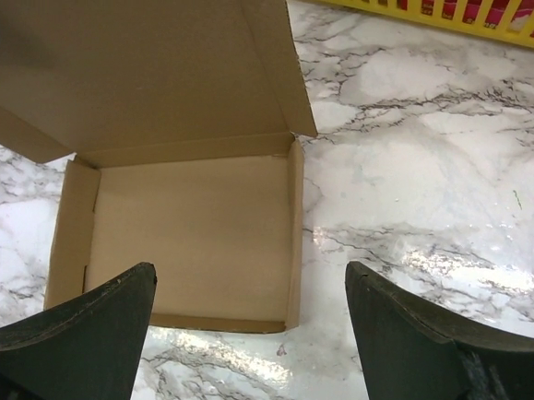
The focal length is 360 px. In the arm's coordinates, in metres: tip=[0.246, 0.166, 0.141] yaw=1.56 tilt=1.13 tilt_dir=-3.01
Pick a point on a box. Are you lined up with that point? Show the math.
Box: pixel (175, 99)
Where the gripper would land if it went straight down: (297, 286)
Offset right in the image ≈ -0.059 m
Offset up in the image ≈ 0.113 m
Image right, in the arm's axes = (cos(yaw), sin(yaw)) = (cos(1.56), sin(1.56)) = (0.011, 1.000)
Image up, in the arm's axes = (-sin(yaw), cos(yaw)) = (-1.000, 0.011)
Move = offset right × image right + offset up × image up = -0.059 × (0.011, 1.000) + 0.113 × (-1.000, 0.011) = (-0.114, -0.058) m
New position = tip + move = (0.246, 0.166) + (-0.114, -0.058) = (0.132, 0.108) m
Distance to move = √((-0.114)² + (-0.058)²) = 0.128 m
Lined up (within 0.02 m)? 0.128 ≥ 0.02, so no
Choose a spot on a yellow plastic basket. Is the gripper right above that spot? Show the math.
Yellow plastic basket: pixel (444, 14)
Where the gripper would land if it went straight down: (297, 286)
Offset right in the image ≈ 0.112 m
Offset up in the image ≈ 0.183 m
Image right, in the arm's axes = (cos(yaw), sin(yaw)) = (cos(1.56), sin(1.56)) = (0.011, 1.000)
Image up, in the arm's axes = (-sin(yaw), cos(yaw)) = (-1.000, 0.011)
Move = offset right × image right + offset up × image up = 0.112 × (0.011, 1.000) + 0.183 × (-1.000, 0.011) = (-0.182, 0.114) m
New position = tip + move = (0.246, 0.166) + (-0.182, 0.114) = (0.064, 0.280) m
Distance to move = √((-0.182)² + 0.114²) = 0.215 m
Lined up (within 0.02 m)? 0.215 ≥ 0.02, so no
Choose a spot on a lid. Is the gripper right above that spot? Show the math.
Lid: pixel (81, 77)
Where the gripper would land if it went straight down: (297, 286)
Offset right in the image ≈ -0.103 m
Offset up in the image ≈ 0.117 m
Image right, in the arm's axes = (cos(yaw), sin(yaw)) = (cos(1.56), sin(1.56)) = (0.011, 1.000)
Image up, in the arm's axes = (-sin(yaw), cos(yaw)) = (-1.000, 0.011)
Move = offset right × image right + offset up × image up = -0.103 × (0.011, 1.000) + 0.117 × (-1.000, 0.011) = (-0.118, -0.102) m
New position = tip + move = (0.246, 0.166) + (-0.118, -0.102) = (0.128, 0.064) m
Distance to move = √((-0.118)² + (-0.102)²) = 0.156 m
Lined up (within 0.02 m)? 0.156 ≥ 0.02, so no
